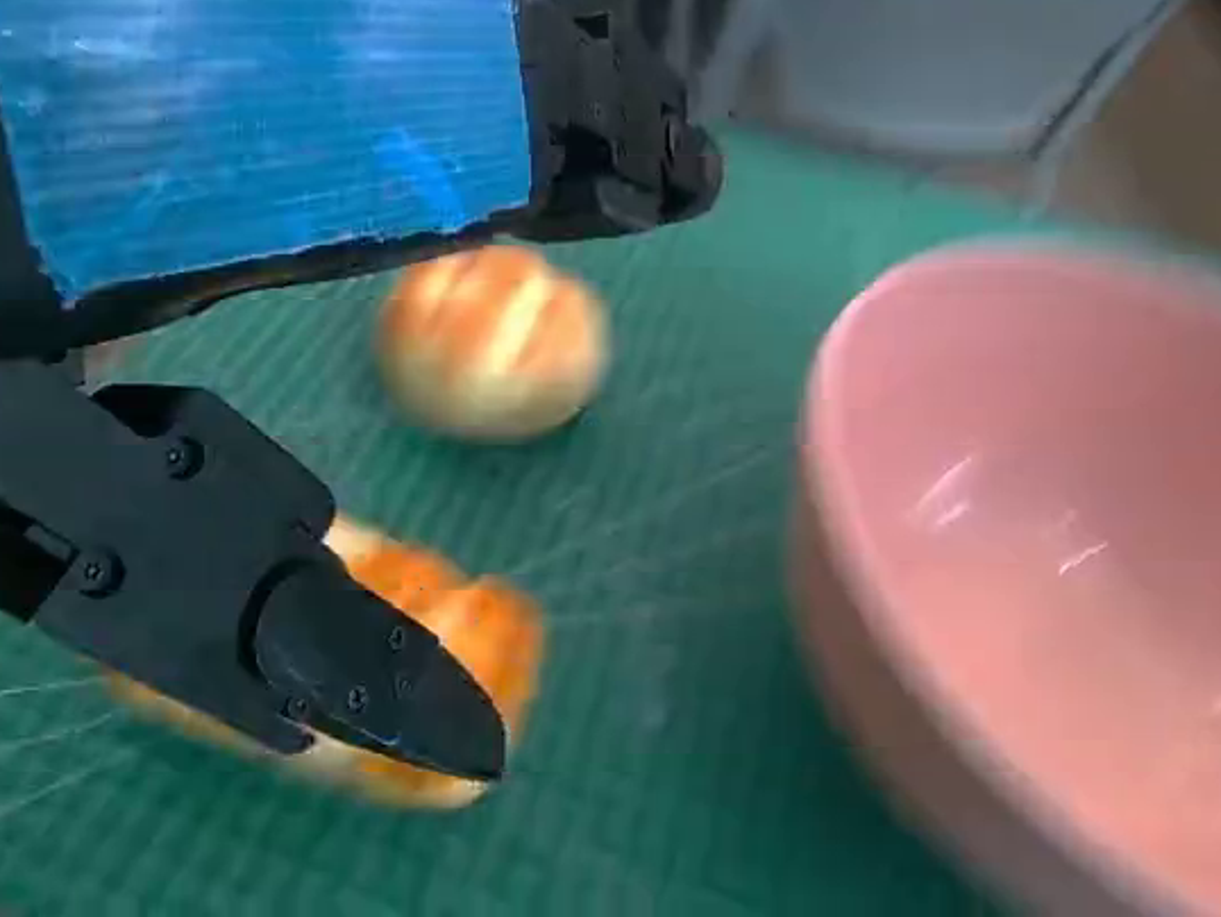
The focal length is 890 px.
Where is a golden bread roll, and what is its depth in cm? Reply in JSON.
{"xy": [489, 339], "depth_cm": 30.5}
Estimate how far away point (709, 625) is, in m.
0.275
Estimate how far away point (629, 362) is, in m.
0.353
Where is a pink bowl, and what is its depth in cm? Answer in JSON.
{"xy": [1033, 564], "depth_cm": 28.3}
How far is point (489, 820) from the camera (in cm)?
22.8
